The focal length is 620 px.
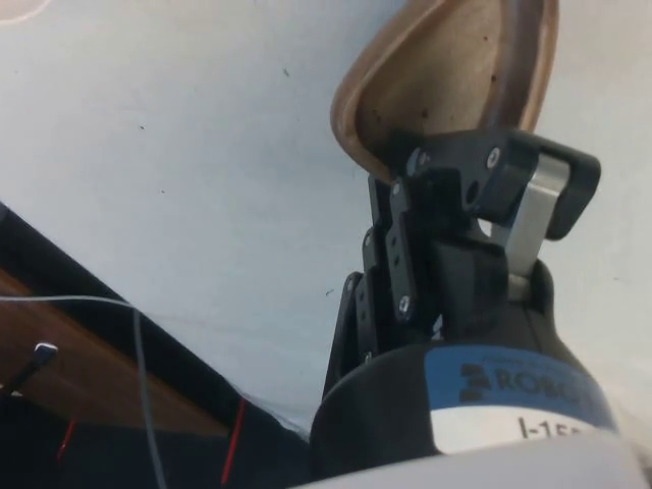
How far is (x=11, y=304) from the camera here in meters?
0.810

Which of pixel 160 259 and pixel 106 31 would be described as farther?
pixel 160 259

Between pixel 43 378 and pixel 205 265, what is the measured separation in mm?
696

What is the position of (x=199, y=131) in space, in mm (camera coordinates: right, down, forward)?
(-81, -77, 387)

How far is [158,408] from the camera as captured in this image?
3.625 feet

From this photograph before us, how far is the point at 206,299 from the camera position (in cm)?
59.8

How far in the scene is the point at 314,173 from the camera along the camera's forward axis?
402 millimetres

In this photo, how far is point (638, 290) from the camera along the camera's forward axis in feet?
1.469

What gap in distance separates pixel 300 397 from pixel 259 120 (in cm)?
51.8

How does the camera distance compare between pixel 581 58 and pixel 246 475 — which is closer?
pixel 581 58

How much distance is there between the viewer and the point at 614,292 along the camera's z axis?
1.497ft

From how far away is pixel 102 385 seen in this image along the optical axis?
41.32 inches

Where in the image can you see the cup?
(448,71)

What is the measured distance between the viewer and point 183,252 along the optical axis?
0.526m

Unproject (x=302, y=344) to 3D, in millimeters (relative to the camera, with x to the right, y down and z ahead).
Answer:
(-29, 95, 655)

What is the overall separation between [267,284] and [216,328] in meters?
0.137

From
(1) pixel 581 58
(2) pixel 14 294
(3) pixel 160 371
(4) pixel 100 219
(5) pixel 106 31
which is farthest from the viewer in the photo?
(3) pixel 160 371

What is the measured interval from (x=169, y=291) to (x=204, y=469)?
27.56 inches
